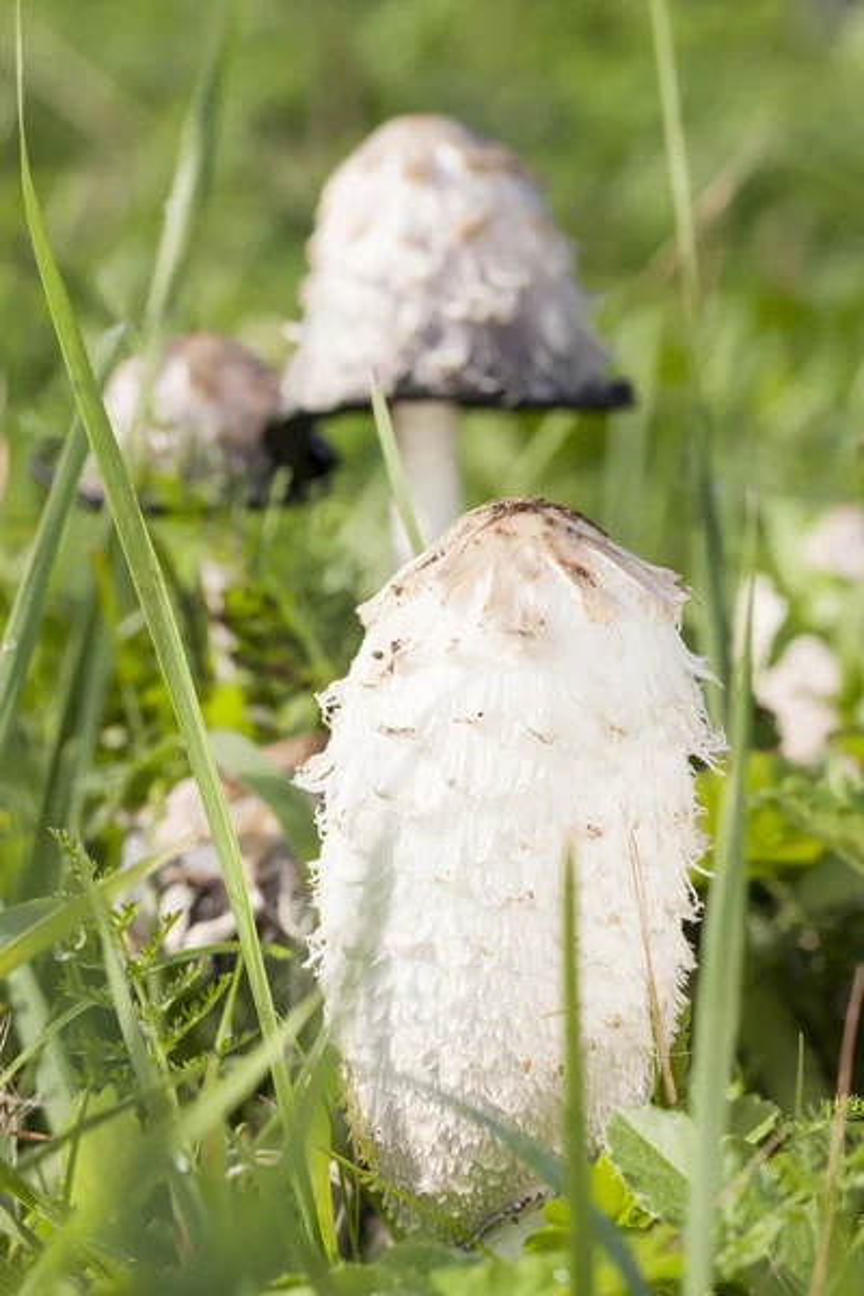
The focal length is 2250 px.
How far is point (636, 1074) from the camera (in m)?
0.316
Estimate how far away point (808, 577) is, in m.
0.572
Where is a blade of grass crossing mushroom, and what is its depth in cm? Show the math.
Location: (396, 469)
Edges: (372, 379), (417, 554)
Span in pixels = sqrt((417 - 372)**2 + (554 - 379)**2) = 181 px
Physical span ~ 2.8 cm
Depth = focal length * physical span / span in pixels = 2250 * 2.8 / 181 = 34.8 cm
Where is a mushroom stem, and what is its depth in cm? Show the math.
Location: (428, 469)
Edges: (409, 560), (430, 400)
Span in pixels = sqrt((430 - 409)**2 + (560 - 400)**2) = 161 px
Physical span ~ 3.6 cm
Depth = focal length * physical span / span in pixels = 2250 * 3.6 / 161 = 50.3 cm
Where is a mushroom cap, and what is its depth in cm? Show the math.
Location: (443, 281)
Edges: (322, 195), (612, 407)
Span in pixels = sqrt((612 - 322)**2 + (407 - 195)**2) = 359 px
Physical span ~ 7.4 cm
Depth = focal length * physical span / span in pixels = 2250 * 7.4 / 359 = 46.4 cm
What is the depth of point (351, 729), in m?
0.311
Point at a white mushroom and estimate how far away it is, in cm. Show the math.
Location: (482, 837)
Edges: (463, 1225), (547, 506)
Span in pixels = sqrt((547 - 463)**2 + (1225 - 506)**2) = 724 px
Physical span ~ 9.9 cm
Depth = focal length * physical span / span in pixels = 2250 * 9.9 / 724 = 30.8 cm
